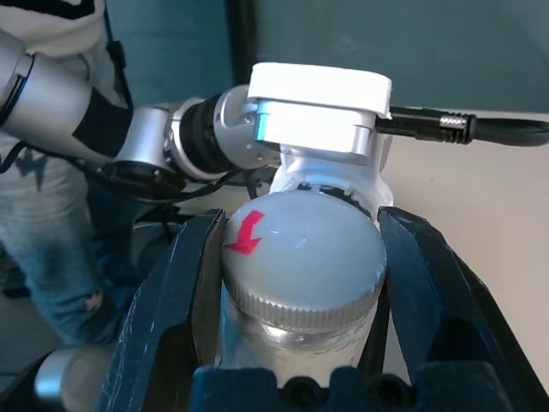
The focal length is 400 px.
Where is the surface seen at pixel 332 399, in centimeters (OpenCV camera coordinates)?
(0.9, 3.0, 6.3)

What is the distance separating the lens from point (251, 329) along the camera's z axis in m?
0.119

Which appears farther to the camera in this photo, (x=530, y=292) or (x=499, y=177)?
(x=499, y=177)

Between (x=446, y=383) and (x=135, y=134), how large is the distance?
0.978 feet

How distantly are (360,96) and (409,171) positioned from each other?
398 mm

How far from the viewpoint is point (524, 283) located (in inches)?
15.84

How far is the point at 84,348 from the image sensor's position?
1.661 feet

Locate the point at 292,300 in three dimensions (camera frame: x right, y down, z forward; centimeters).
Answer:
(0.5, 2.6, 11.0)

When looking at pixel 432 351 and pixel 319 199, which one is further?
pixel 319 199

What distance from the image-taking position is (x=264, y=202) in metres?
0.135

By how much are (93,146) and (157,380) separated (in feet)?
0.885

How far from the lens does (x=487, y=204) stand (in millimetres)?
497

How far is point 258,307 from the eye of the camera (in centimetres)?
11.2

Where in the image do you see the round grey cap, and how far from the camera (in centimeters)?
[303,243], 12.2 centimeters

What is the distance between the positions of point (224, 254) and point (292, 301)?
2.5cm

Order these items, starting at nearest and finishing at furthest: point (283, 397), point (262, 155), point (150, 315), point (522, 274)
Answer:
1. point (283, 397)
2. point (150, 315)
3. point (262, 155)
4. point (522, 274)

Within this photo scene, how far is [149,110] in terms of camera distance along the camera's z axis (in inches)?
12.54

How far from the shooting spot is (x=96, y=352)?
1.671 ft
